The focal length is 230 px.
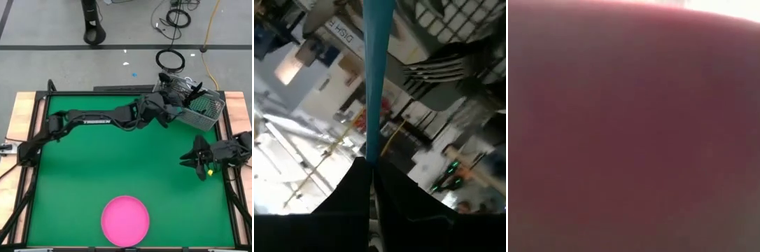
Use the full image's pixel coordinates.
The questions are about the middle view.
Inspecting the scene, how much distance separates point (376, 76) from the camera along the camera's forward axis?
8.7 cm

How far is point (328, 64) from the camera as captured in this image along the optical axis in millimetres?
5117

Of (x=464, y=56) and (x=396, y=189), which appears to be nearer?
(x=396, y=189)

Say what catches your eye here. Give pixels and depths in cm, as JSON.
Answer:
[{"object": "thin light-blue handle", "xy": [377, 77], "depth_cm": 8.7}]

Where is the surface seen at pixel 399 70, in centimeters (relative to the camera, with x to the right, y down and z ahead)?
(1.7, -5.0, 20.7)

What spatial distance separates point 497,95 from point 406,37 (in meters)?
0.093

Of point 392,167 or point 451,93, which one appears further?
point 451,93

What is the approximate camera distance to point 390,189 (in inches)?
2.97

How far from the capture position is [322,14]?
208mm

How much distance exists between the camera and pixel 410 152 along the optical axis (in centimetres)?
295.6

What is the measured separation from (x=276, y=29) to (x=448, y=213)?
4.118 meters

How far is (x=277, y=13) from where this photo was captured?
3579 millimetres

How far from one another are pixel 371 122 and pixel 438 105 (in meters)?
0.135

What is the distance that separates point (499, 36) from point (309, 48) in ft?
17.631

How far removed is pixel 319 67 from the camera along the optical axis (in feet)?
16.648

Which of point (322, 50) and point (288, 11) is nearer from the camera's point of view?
point (288, 11)

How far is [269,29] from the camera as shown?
11.337 ft

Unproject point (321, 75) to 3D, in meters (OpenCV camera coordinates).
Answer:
(-1.363, -1.163, 5.089)
